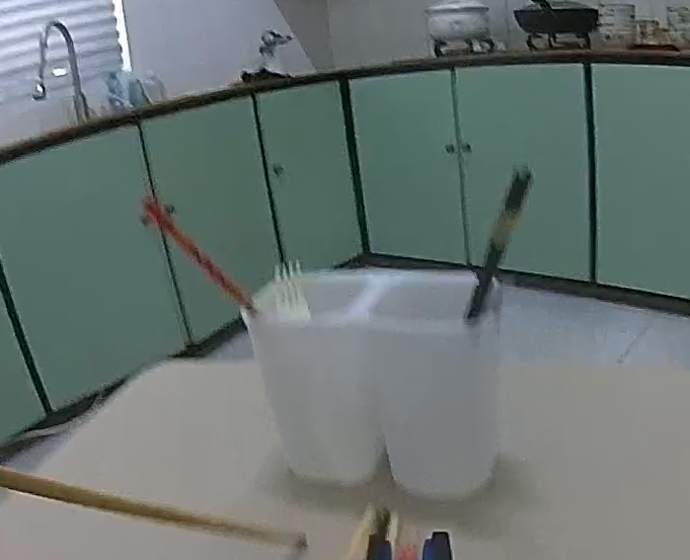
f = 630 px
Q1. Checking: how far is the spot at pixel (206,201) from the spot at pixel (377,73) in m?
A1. 0.78 m.

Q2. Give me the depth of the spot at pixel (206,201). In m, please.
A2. 1.85 m.

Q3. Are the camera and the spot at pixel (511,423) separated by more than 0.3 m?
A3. Yes.

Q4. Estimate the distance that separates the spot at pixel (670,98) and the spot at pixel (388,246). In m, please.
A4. 1.22 m.

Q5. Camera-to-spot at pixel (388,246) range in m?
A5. 2.40 m.

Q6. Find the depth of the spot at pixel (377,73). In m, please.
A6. 2.15 m.

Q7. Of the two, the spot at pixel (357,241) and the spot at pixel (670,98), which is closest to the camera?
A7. The spot at pixel (670,98).

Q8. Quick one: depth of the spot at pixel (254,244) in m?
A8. 2.02 m.

